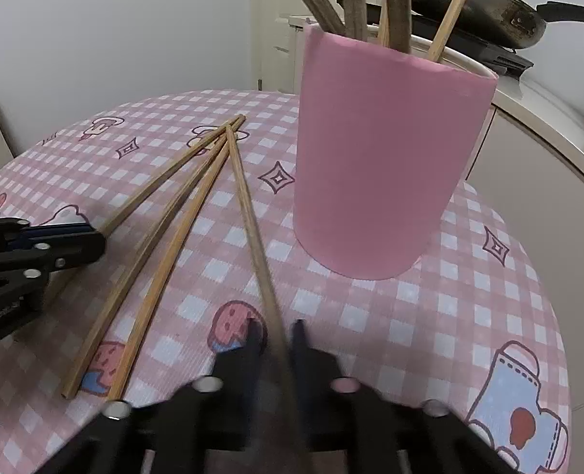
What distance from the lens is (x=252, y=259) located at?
15.4 centimetres

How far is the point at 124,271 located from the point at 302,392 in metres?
0.119

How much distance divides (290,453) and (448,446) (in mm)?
67

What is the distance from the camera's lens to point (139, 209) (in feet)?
0.578

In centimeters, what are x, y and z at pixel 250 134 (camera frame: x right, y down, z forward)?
(-3.4, -8.7, 24.0)

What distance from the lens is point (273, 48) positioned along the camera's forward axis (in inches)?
50.64

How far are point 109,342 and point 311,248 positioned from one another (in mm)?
113

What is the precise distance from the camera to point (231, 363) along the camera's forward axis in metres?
0.088

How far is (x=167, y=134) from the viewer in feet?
0.797

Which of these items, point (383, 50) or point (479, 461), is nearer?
point (479, 461)

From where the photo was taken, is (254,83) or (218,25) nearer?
(218,25)

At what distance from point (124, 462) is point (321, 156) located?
11.9 cm

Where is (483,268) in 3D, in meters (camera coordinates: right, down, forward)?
(0.120, 0.018, 0.157)

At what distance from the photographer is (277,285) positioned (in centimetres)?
14.5

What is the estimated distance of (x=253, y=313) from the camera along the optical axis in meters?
0.134

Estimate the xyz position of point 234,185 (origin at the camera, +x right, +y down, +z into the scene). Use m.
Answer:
(-0.038, -0.035, 0.194)

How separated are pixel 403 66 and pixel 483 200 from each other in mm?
181

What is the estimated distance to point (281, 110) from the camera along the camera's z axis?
0.276 metres

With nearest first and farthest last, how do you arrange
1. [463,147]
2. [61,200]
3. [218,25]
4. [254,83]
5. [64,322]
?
[463,147] → [64,322] → [61,200] → [218,25] → [254,83]

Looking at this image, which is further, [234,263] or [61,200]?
[61,200]

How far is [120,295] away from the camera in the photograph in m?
0.133

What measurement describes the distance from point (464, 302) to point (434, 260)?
31mm

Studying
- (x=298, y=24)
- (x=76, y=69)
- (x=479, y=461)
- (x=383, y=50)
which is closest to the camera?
(x=479, y=461)
